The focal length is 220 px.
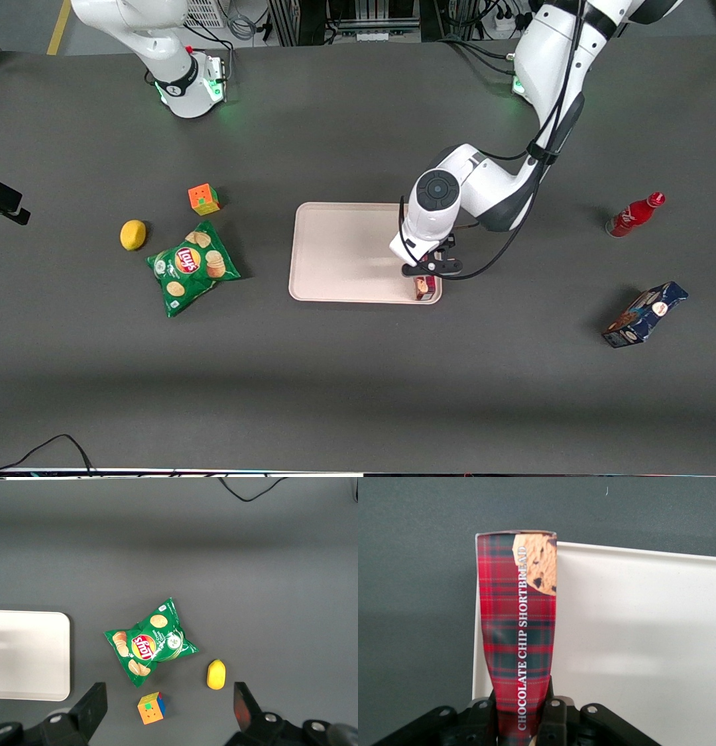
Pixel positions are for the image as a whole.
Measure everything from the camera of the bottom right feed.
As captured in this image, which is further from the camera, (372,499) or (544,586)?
(372,499)

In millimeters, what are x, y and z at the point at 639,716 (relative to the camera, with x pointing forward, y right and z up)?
(226, 105, -106)

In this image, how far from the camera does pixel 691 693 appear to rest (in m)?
0.222

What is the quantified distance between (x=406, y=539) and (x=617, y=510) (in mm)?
193

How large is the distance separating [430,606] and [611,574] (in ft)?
0.570

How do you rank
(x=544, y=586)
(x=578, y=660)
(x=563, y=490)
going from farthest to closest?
1. (x=578, y=660)
2. (x=563, y=490)
3. (x=544, y=586)

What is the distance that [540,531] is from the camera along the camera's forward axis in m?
0.102

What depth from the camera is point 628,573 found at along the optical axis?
203 millimetres

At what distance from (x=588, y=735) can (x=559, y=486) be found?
19.1cm

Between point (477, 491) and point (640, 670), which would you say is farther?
point (640, 670)

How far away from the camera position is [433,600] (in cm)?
20.6

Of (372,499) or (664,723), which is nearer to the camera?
(372,499)

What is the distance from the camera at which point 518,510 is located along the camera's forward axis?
193mm

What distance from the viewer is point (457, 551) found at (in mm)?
199

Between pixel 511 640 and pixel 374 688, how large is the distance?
20.0 cm

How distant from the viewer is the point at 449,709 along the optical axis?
11.2 centimetres

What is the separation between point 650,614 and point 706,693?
104 mm

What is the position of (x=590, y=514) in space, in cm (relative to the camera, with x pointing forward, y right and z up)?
(19.3, 4.6, 8.9)

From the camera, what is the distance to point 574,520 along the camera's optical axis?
19.4 centimetres

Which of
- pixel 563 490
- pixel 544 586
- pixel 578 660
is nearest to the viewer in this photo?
pixel 544 586

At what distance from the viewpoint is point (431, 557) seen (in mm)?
200

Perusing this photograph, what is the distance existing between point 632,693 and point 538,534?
0.635 feet

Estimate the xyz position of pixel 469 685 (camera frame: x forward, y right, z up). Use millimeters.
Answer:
(220, -70, -72)
